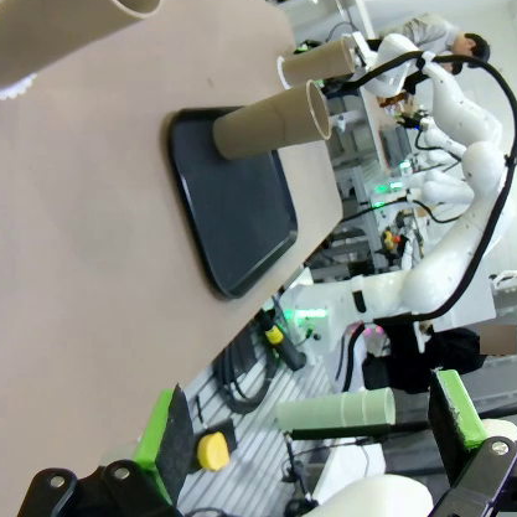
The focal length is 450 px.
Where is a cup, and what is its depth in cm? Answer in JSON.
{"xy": [291, 117], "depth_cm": 59.4}
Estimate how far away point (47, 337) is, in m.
0.329
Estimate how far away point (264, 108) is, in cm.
61.1
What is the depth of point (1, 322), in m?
0.291
